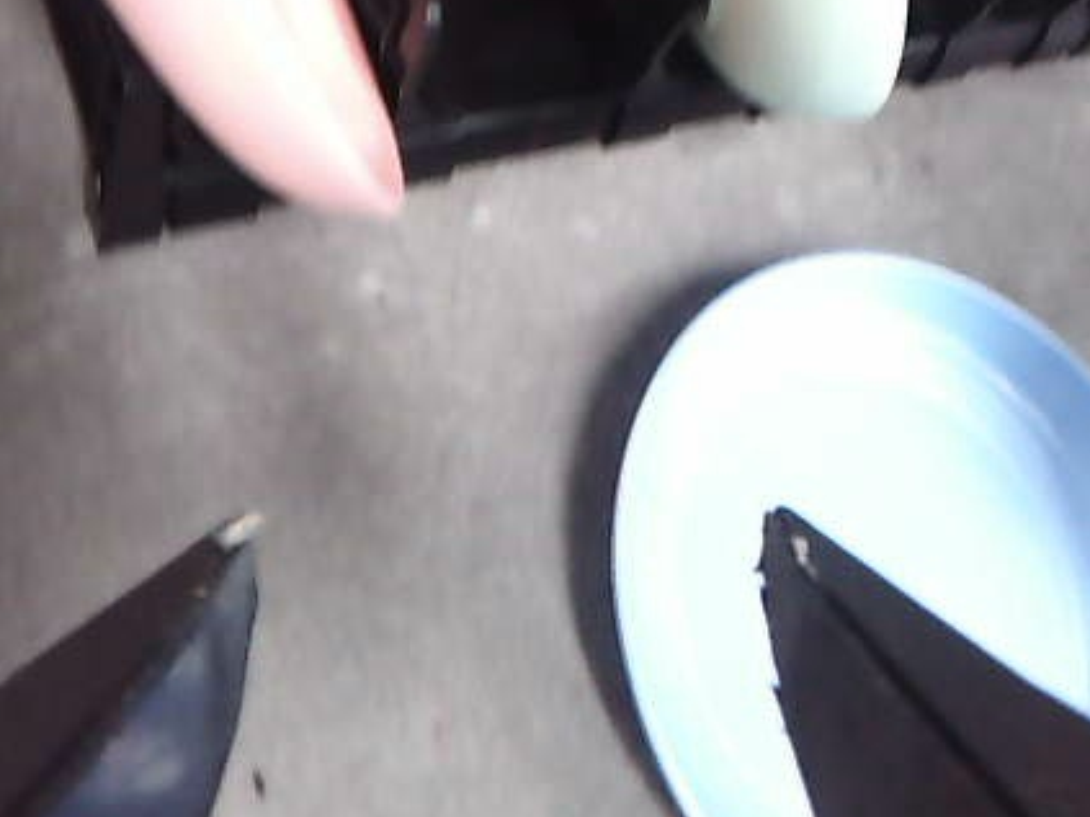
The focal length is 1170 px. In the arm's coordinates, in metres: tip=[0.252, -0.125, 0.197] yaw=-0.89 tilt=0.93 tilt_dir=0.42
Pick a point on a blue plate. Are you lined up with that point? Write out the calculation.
Blue plate: pixel (931, 503)
Spot straight below the gripper: (265, 772)
Offset right in the image ≈ 0.200 m
Offset up in the image ≈ 0.086 m
Image right, in the arm's axes = (cos(yaw), sin(yaw)) = (cos(-0.89), sin(-0.89)) = (0.629, -0.777)
Image up, in the arm's axes = (-sin(yaw), cos(yaw)) = (0.777, 0.629)
Move = offset right * image right + offset up * image up = 0.200 * (0.629, -0.777) + 0.086 * (0.777, 0.629) = (0.193, -0.101) m
Target = tip + move = (0.252, -0.125) + (0.193, -0.101) = (0.445, -0.226) m
Length of the move = sqrt(0.193^2 + (-0.101)^2) = 0.218 m
Lined up (within 0.02 m)? 0.218 >= 0.02, so no
